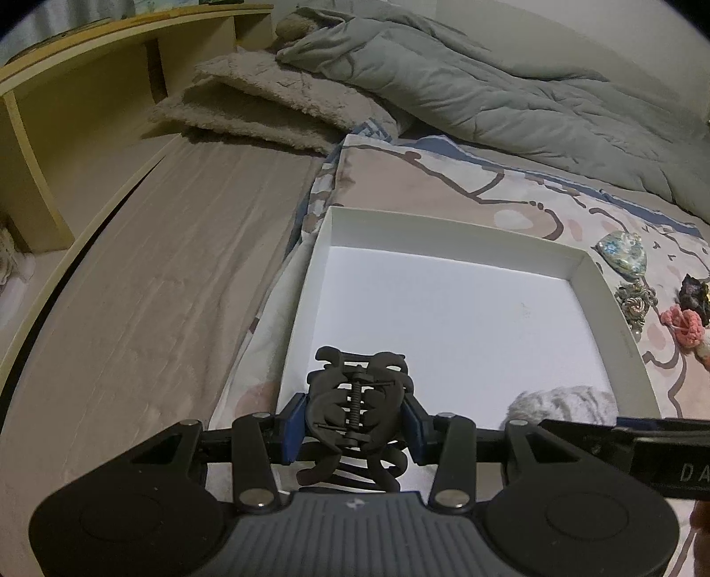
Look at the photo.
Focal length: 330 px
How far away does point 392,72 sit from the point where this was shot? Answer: 18.6 inches
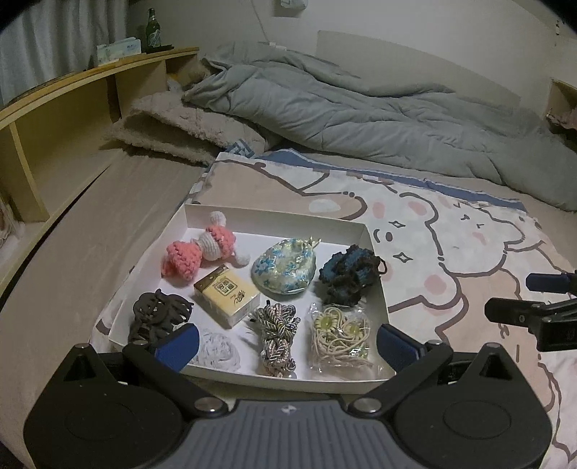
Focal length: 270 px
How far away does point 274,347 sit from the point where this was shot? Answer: 10.7 inches
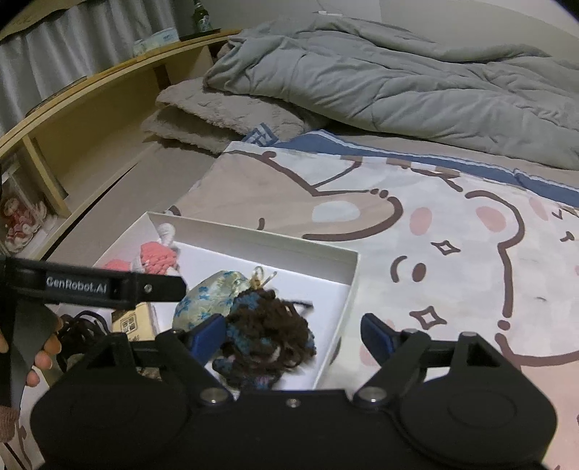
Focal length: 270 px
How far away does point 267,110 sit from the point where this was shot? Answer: 21.4 inches
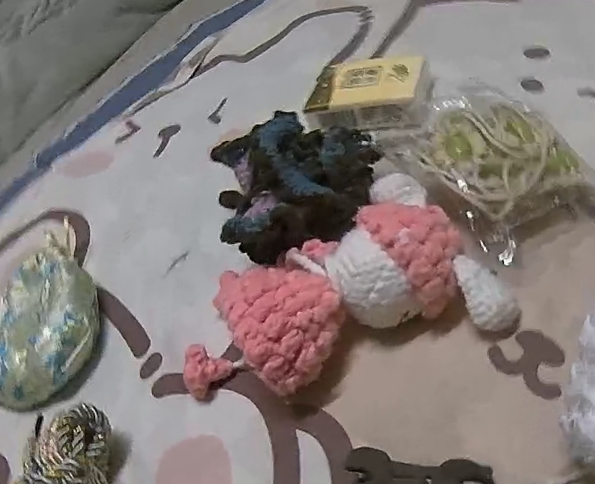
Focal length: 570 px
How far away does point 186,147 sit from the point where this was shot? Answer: 15.7 inches
